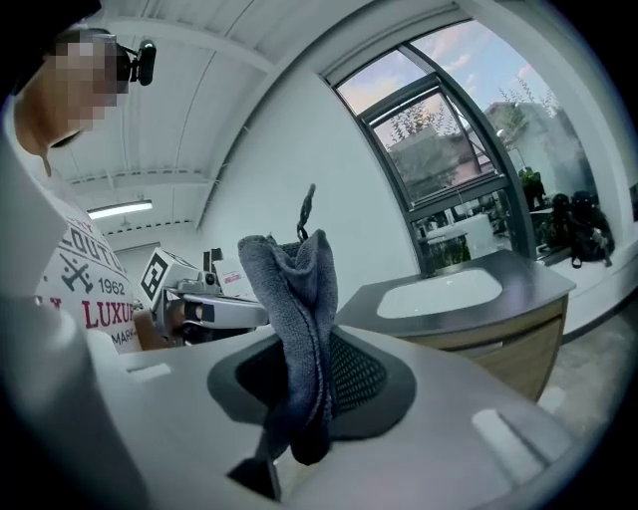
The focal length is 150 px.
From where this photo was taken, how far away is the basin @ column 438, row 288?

50.4 cm

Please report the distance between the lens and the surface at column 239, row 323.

13.7 cm

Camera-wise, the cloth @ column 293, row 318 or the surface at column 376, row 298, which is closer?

The cloth @ column 293, row 318

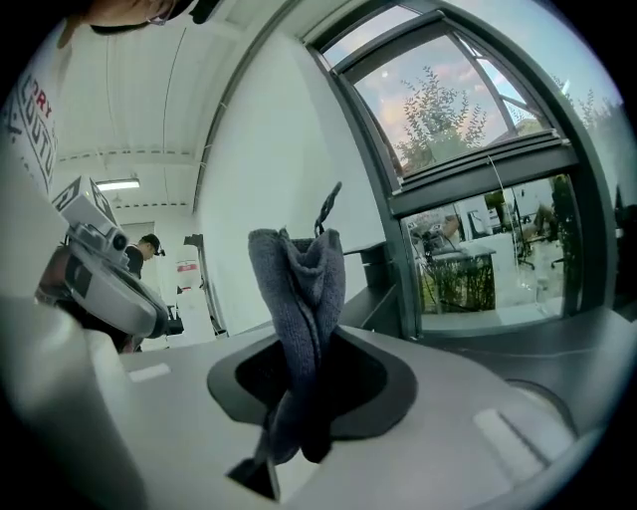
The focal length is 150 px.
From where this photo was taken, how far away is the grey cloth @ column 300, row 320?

8.0 cm

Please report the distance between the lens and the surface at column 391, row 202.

50.1 cm

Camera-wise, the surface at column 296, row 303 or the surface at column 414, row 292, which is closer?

The surface at column 296, row 303

